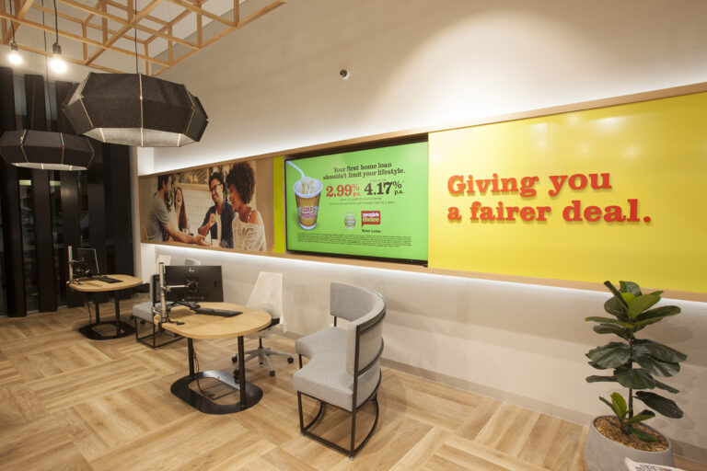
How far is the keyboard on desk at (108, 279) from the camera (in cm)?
540.6
